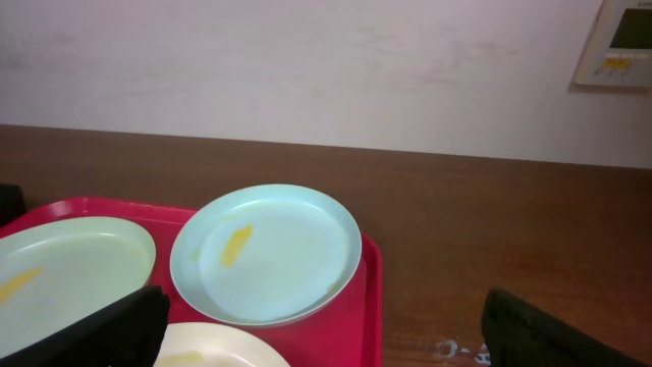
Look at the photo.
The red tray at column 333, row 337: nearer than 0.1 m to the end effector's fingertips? no
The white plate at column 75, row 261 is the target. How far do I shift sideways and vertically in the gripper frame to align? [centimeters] The in-plane displacement from the gripper axis to the white plate at column 75, row 261 amounts to 25.9 cm left and 14.5 cm down.
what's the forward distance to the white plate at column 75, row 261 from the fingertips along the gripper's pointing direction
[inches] Along the gripper's pointing direction, the white plate at column 75, row 261 lies ahead of the fingertips by 8.0 in.
